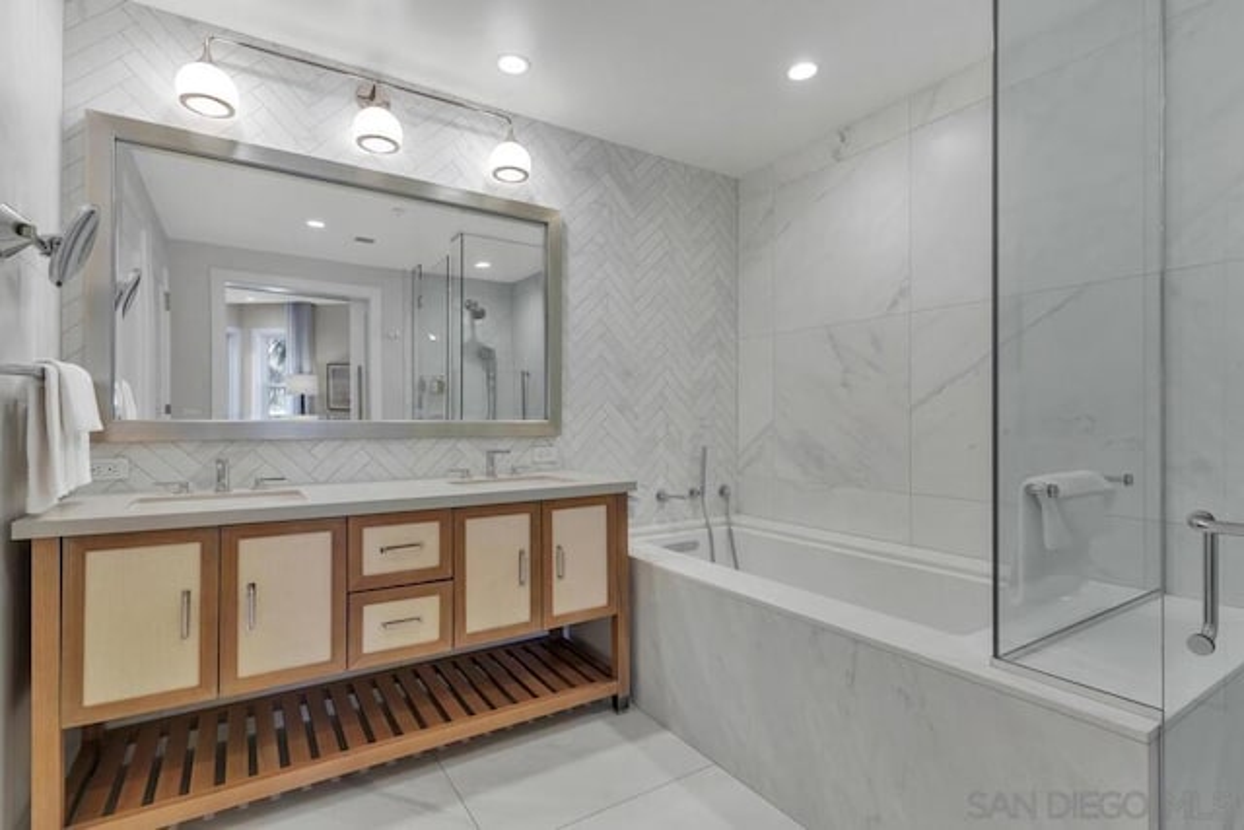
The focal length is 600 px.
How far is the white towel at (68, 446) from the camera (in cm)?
148.3
